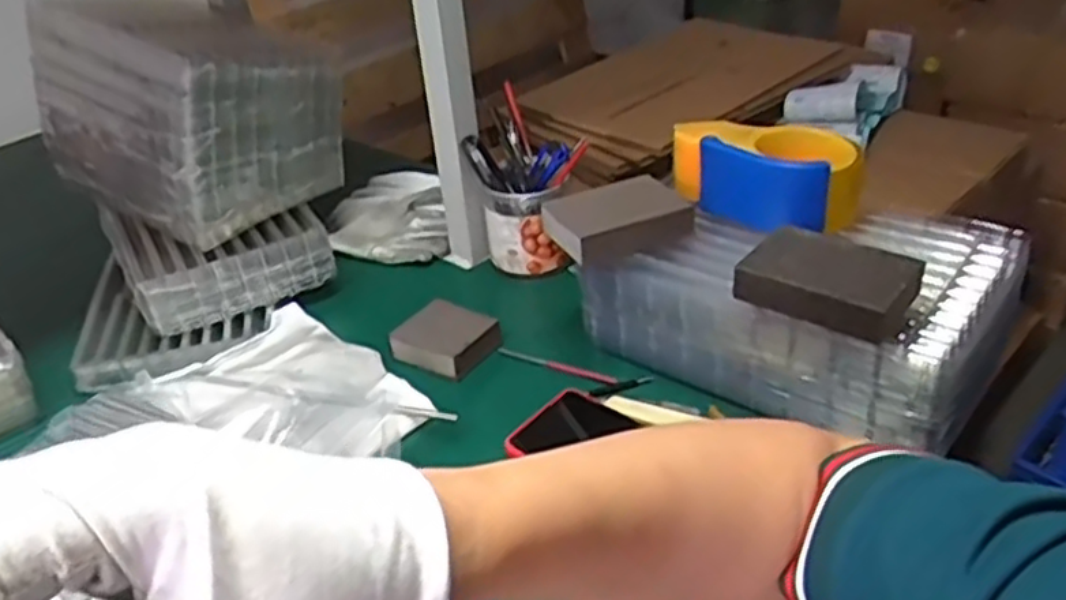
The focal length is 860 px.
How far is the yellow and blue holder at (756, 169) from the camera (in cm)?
69.3
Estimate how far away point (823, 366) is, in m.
0.623
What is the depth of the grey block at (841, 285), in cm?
57.8
